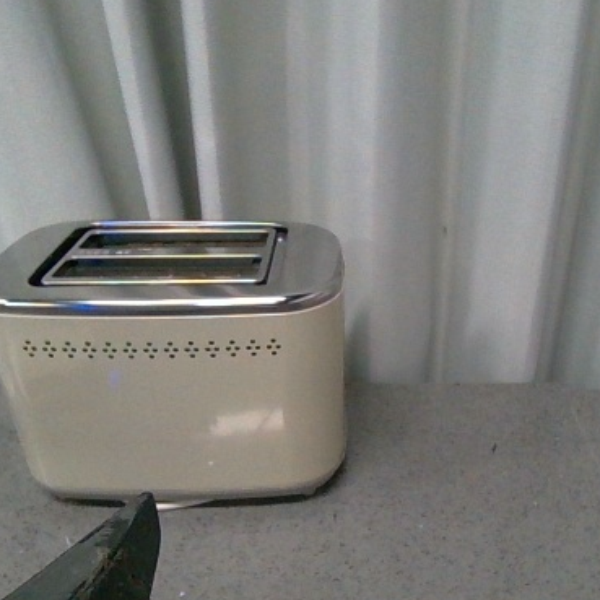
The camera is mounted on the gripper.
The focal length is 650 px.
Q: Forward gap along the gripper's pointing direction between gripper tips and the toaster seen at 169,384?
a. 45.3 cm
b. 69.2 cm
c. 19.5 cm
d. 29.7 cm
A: d
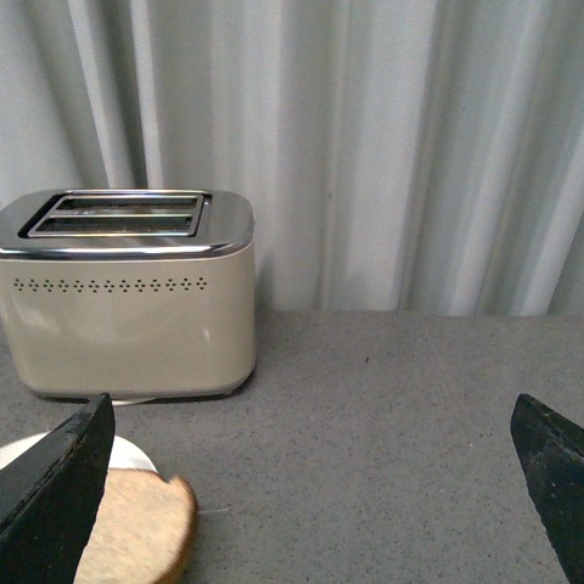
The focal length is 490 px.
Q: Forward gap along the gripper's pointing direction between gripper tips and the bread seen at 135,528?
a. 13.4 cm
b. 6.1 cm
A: a
